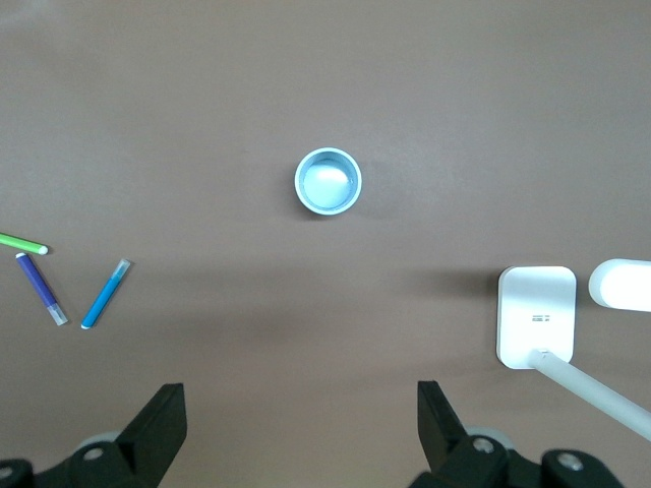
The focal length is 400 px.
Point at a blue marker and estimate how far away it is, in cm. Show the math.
Position in the image: (109, 289)
Opposite edges: (83, 329), (127, 260)
Size in the image = √((127 − 83)² + (329 − 260)²) = 82 px
Physical size ≈ 13.6 cm
Distance from the camera = focal length × physical size ÷ size in the image = 400 × 13.6 ÷ 82 = 66.3 cm
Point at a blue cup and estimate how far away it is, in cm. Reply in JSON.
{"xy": [329, 177], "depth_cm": 61.7}
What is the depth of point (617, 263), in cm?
31.3
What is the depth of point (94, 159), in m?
0.63
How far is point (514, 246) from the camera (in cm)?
63.7
